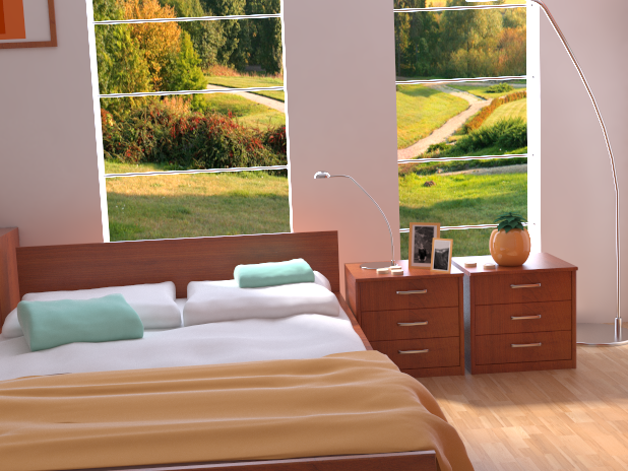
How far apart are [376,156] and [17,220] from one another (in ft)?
5.60

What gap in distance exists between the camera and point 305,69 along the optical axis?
4.18 meters

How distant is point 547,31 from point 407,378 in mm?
2295

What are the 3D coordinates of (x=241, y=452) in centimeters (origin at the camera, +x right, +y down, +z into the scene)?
(-17, 52, 215)

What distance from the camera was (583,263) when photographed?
442cm

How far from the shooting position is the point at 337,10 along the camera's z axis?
4.15 m

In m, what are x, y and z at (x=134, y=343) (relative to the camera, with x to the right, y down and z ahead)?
(-0.63, 0.38, 3.14)

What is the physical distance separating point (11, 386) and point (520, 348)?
2.05 metres

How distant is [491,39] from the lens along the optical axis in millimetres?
6071

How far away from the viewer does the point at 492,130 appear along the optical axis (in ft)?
20.2

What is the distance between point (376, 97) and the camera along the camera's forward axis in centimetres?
422

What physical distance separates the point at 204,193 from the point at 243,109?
2.12 ft

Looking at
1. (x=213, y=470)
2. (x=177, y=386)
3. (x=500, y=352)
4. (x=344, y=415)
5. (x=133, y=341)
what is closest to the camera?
(x=213, y=470)

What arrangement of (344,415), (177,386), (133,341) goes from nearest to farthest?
(344,415)
(177,386)
(133,341)

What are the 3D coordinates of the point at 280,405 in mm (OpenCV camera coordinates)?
(-89, 456, 2413)

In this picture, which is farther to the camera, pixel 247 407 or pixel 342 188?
pixel 342 188

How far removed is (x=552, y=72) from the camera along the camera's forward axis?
4.28 meters

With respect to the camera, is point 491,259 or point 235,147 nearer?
point 491,259

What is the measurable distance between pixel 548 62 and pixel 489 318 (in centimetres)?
134

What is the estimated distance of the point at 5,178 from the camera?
413 cm

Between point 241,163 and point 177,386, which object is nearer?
point 177,386

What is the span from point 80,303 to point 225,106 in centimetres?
314

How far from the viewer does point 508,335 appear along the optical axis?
371 centimetres
